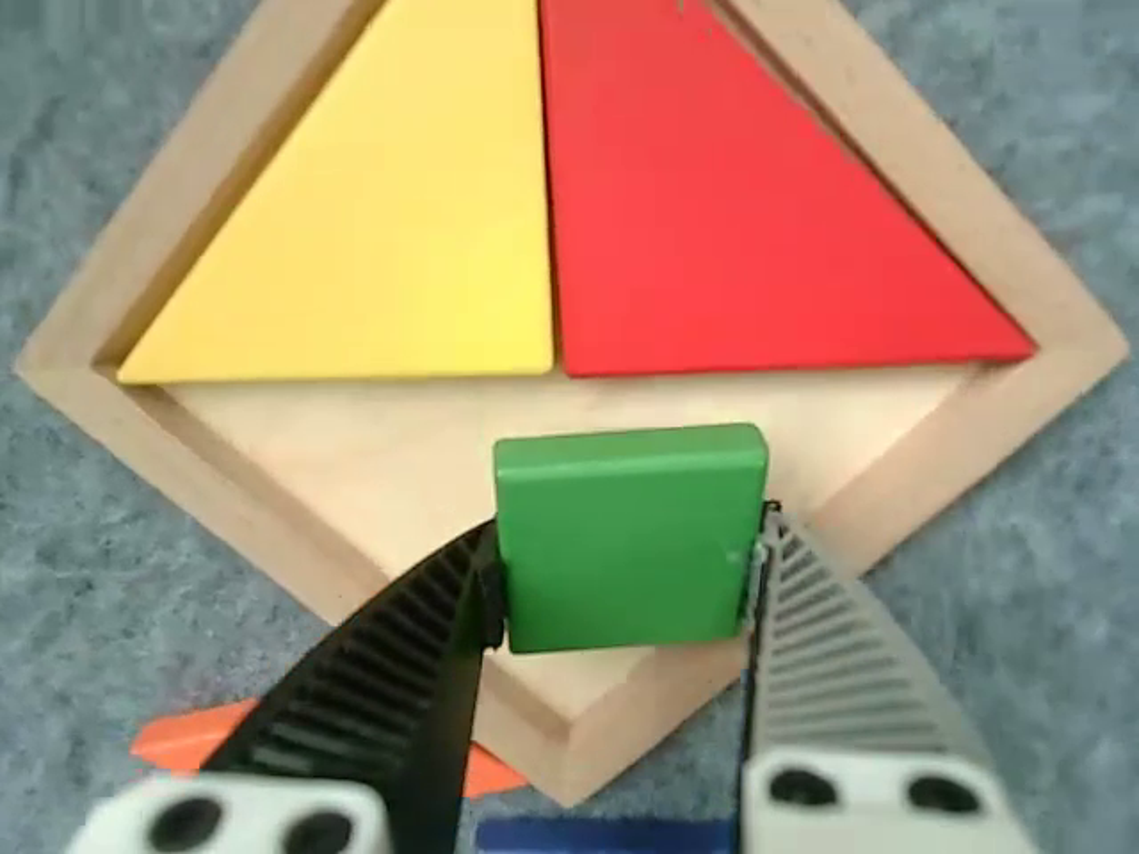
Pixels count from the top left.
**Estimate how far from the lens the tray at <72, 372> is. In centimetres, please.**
12.6 centimetres

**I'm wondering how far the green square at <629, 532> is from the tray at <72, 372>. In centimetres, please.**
9.0 centimetres

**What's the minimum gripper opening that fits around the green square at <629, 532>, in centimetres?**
3.7 centimetres

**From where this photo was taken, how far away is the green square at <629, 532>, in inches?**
4.5 inches

